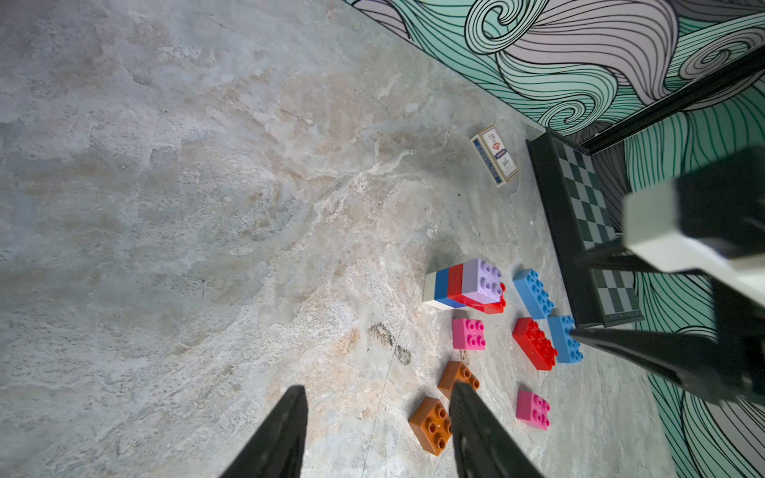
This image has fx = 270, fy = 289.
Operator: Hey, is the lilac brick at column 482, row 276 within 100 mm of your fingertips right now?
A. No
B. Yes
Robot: A.
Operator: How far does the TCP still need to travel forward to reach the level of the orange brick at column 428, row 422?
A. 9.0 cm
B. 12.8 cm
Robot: A.
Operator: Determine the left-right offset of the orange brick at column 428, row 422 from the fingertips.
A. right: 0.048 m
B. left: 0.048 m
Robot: A.
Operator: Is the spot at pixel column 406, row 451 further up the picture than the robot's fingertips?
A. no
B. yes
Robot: A.
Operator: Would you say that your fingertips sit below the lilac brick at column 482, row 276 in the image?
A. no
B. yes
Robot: B.
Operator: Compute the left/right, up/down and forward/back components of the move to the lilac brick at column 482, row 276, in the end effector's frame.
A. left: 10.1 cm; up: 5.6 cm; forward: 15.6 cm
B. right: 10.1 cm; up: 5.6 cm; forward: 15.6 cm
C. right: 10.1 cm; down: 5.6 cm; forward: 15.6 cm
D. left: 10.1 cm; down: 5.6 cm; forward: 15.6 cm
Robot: C.
